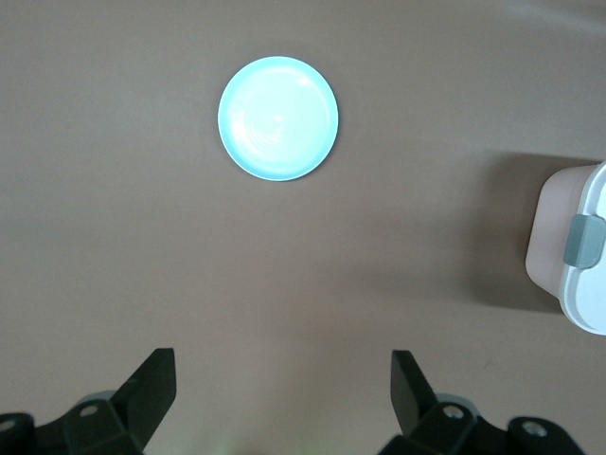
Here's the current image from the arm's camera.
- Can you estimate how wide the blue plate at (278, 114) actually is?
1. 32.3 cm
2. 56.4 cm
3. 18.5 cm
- 3. 18.5 cm
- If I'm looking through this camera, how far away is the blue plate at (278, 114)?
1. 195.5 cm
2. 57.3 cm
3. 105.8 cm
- 2. 57.3 cm
